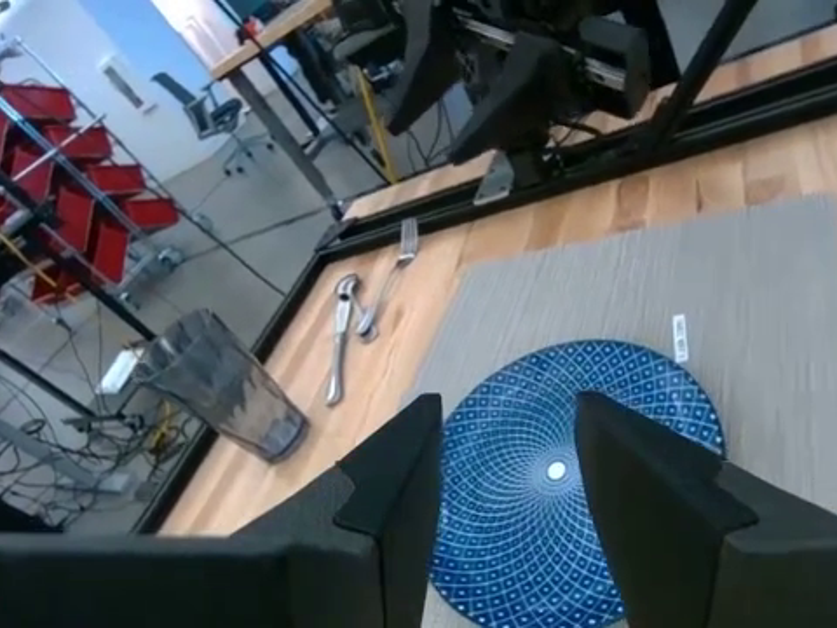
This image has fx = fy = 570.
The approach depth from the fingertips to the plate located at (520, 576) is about 0.177 meters.
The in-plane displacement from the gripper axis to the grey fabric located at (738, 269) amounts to 0.212 meters right and 0.060 meters down.
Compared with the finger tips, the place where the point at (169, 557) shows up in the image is lower.
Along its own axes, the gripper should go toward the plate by 0.028 meters right and 0.214 meters down.
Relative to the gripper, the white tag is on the right.
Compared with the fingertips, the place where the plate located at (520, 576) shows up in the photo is lower.
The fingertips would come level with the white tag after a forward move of 0.323 meters.
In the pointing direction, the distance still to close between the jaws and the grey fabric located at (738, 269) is 0.339 meters.
